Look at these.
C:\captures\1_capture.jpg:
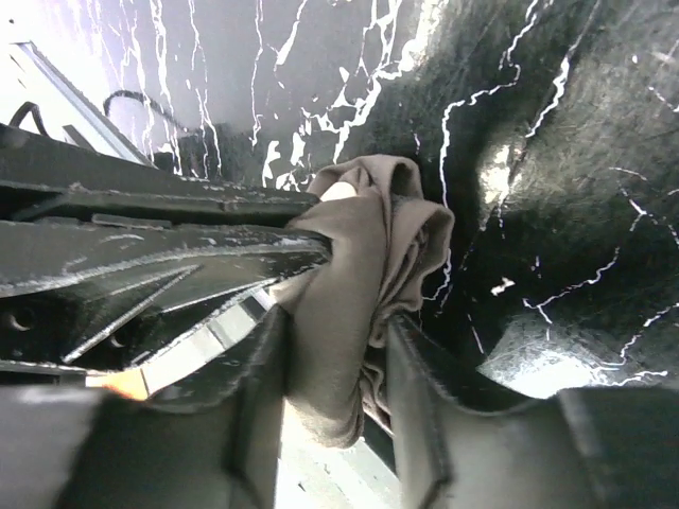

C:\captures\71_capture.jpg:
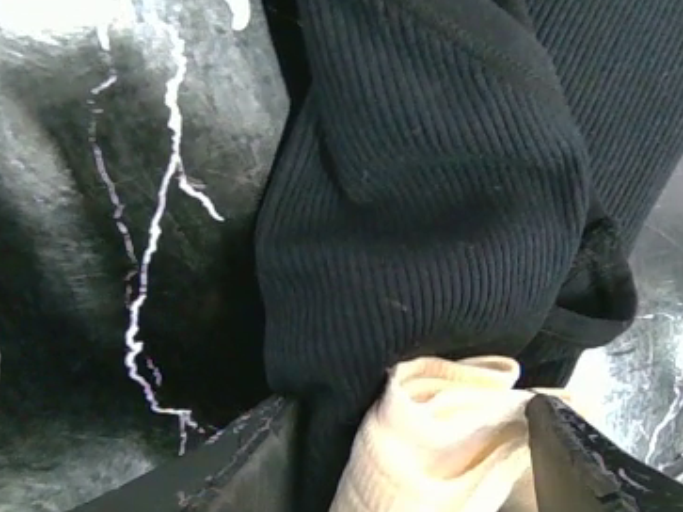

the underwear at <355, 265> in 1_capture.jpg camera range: 11.7 cm
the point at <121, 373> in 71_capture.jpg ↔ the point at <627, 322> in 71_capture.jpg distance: 10.6 cm
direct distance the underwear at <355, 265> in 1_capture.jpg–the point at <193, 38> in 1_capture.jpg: 16.0 cm
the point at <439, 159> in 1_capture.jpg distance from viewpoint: 12.7 cm
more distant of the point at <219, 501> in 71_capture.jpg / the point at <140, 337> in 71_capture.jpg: the point at <140, 337> in 71_capture.jpg
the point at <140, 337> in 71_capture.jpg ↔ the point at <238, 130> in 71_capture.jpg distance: 3.9 cm
